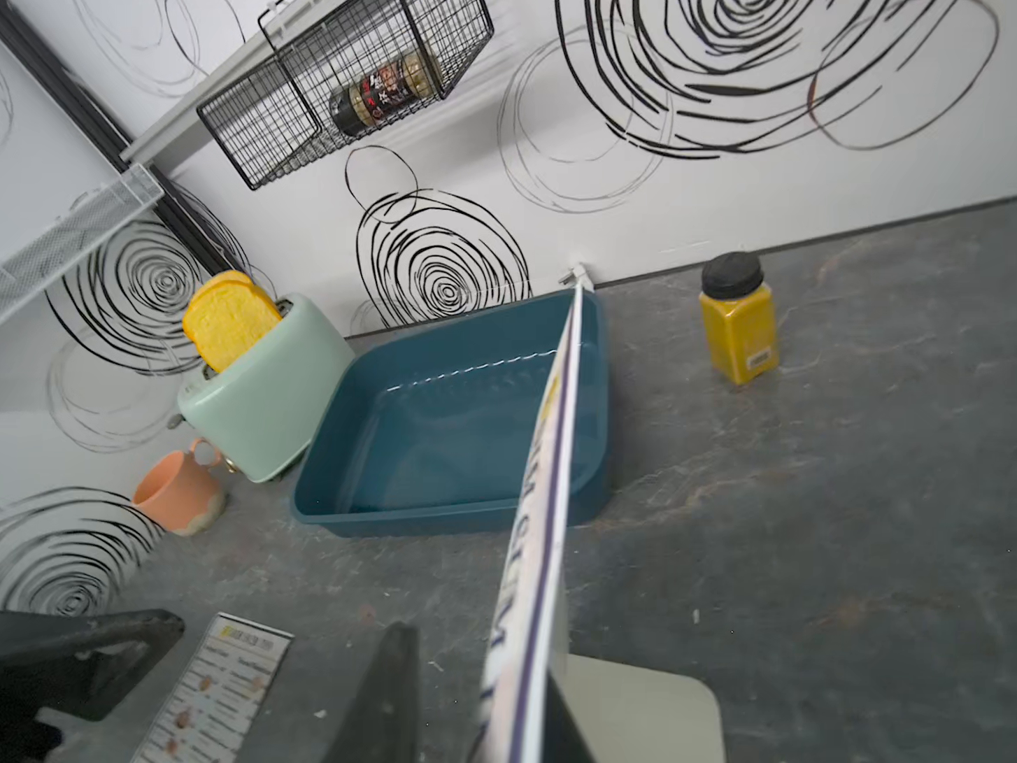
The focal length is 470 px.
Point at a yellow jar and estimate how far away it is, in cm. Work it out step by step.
Location: (736, 304)
Edges: (729, 253), (748, 380)
Apparent size = √((748 − 729)² + (380 − 253)²) = 128 px
True size ≈ 10.9 cm
Distance from the camera = focal length × true size / apparent size = 470 × 10.9 / 128 = 40.0 cm
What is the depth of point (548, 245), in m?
0.667
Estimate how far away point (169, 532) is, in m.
0.740
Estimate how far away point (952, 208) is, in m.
0.463
